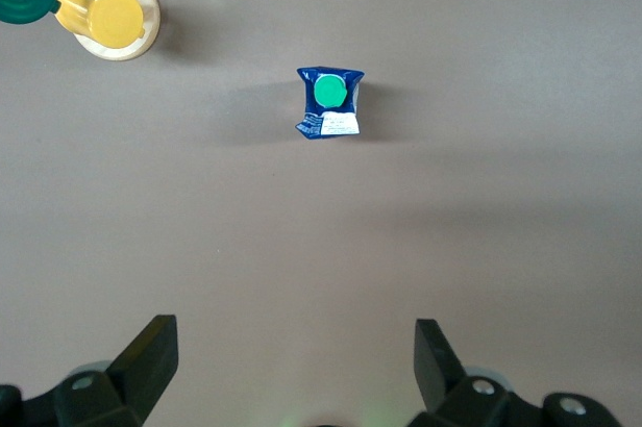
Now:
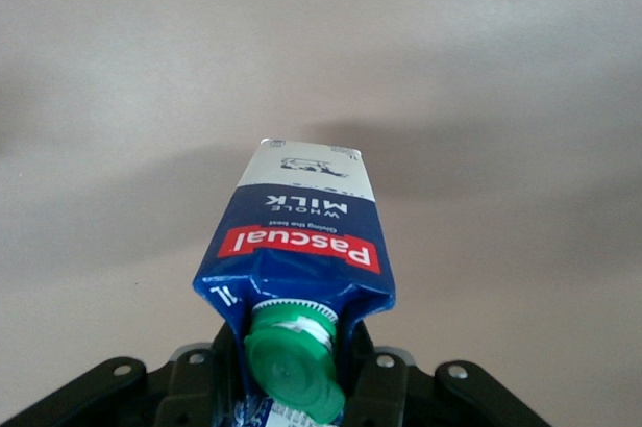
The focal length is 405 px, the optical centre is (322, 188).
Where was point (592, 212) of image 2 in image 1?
[617, 186]
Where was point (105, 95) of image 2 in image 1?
[291, 36]
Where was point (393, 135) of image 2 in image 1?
[478, 99]
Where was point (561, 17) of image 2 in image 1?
[612, 35]
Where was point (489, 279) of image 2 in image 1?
[530, 224]
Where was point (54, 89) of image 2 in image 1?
[259, 26]
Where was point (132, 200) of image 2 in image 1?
[288, 112]
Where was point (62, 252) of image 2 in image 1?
[230, 141]
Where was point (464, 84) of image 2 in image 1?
[535, 71]
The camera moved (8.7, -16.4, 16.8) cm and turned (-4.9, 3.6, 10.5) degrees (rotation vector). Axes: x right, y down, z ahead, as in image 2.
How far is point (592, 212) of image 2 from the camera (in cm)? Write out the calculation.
In image 1: (617, 186)
Lens distortion: small
With the camera's turn undone = (617, 186) rotated by (4.9, -3.6, -10.5) degrees = (574, 102)
Shift in y = 102 - 212 = -110 px
Pixels from centre = 102 - 188 = -86 px
Depth = (focal length * move down - pixels from centre * move ahead) / shift = (405 * (-16.4) - (-86) * 16.8) / (-110) = (-6642 - (-1444.8)) / (-110) = -5197.2 / (-110) = 47.2 cm
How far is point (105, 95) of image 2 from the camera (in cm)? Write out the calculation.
In image 1: (291, 36)
Lens distortion: small
With the camera's turn undone = (291, 36) rotated by (4.9, -3.6, -10.5) degrees = (232, 5)
Shift in x = 232 - 105 = 127 px
Pixels from centre = 232 - 322 = -90 px
Depth = (focal length * move right - pixels from centre * move ahead) / shift = (405 * 8.7 - (-90) * 16.8) / 127 = (3523.5 - (-1512)) / 127 = 5035.5 / 127 = 39.6 cm
